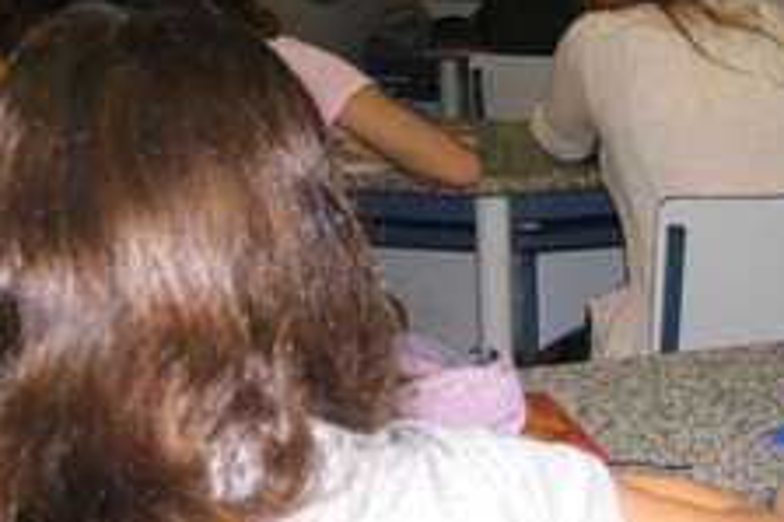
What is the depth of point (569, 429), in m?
1.259
